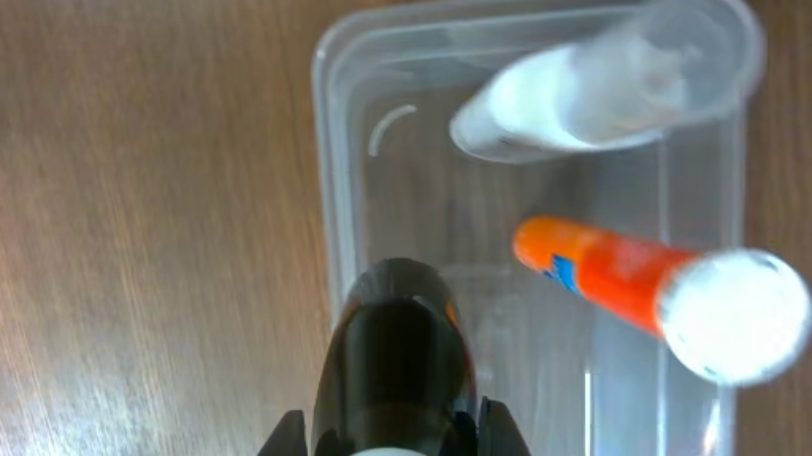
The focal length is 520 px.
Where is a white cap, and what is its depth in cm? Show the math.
Position in the image: (736, 301)
Endpoints: (707, 256), (768, 378)
Span in the image = sqrt((768 - 707)^2 + (378 - 256)^2) = 136 px
Actual span: about 3.5 cm
Depth = focal length * actual span / span in the image = 520 * 3.5 / 136 = 13.4 cm
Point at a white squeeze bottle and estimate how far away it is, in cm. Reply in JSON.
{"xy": [595, 94], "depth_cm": 13.4}
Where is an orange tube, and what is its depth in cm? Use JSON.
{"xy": [612, 268], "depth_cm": 16.6}
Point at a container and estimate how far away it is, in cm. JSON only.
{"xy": [624, 420], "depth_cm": 28.0}
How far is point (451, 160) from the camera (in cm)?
26.1
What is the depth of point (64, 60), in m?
0.257
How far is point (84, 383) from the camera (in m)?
0.283
